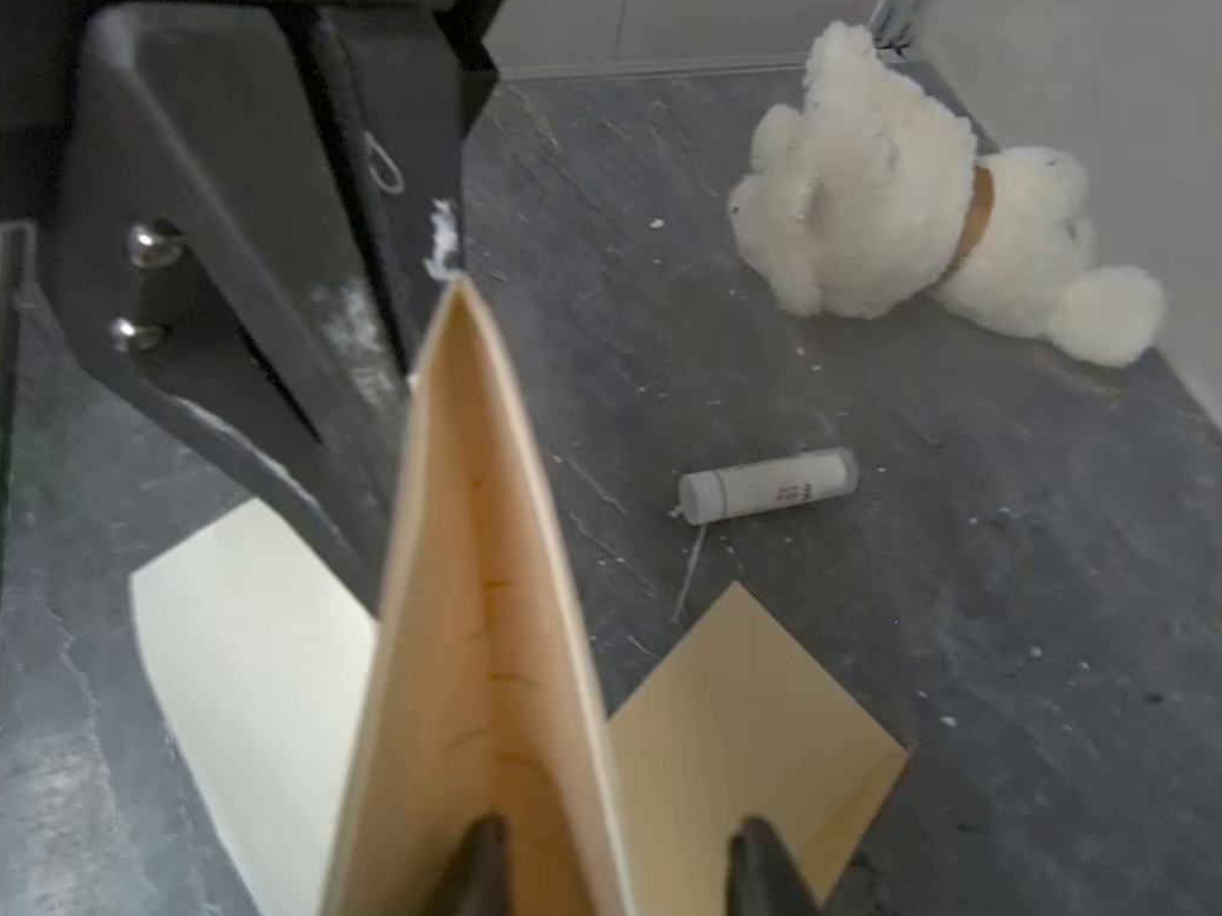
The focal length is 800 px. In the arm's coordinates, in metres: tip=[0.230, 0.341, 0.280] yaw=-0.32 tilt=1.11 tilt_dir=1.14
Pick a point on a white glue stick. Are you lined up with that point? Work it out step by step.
White glue stick: at (810, 477)
Spot straight below the gripper: (613, 853)
Error right in the image: about 0.161 m
Error up in the image: about 0.205 m
Image right, in the arm's axes = (cos(yaw), sin(yaw)) = (cos(-0.32), sin(-0.32)) = (0.949, -0.315)
Image up, in the arm's axes = (-sin(yaw), cos(yaw)) = (0.315, 0.949)
Move = error right * image right + error up * image up = 0.161 * (0.949, -0.315) + 0.205 * (0.315, 0.949) = (0.217, 0.144) m
Target = tip + move = (0.230, 0.341) + (0.217, 0.144) = (0.447, 0.485) m
Length of the move = sqrt(0.217^2 + 0.144^2) = 0.260 m
Lined up (within 0.02 m)? 0.260 >= 0.02, so no
